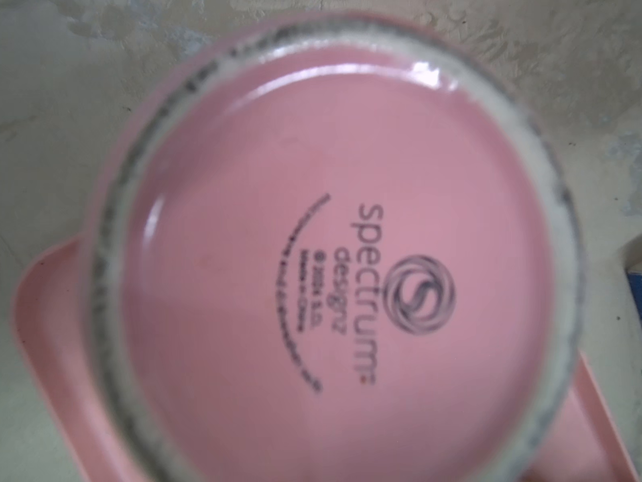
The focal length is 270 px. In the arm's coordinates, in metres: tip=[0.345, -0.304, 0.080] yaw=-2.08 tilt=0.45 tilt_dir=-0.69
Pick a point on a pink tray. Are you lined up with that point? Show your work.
Pink tray: pixel (583, 454)
Where the gripper would land: (295, 322)
Offset right in the image ≈ 0.183 m
Offset up in the image ≈ -0.083 m
Image right, in the arm's axes = (cos(yaw), sin(yaw)) = (cos(-2.08), sin(-2.08)) = (-0.487, -0.873)
Image up, in the arm's axes = (-sin(yaw), cos(yaw)) = (0.873, -0.487)
Move = offset right × image right + offset up × image up = 0.183 × (-0.487, -0.873) + (-0.083) × (0.873, -0.487) = (-0.162, -0.119) m
Goal = tip + move = (0.345, -0.304) + (-0.162, -0.119) = (0.183, -0.423) m
Distance to move = √((-0.162)² + (-0.119)²) = 0.201 m
Lined up (within 0.02 m)? 0.201 ≥ 0.02, so no
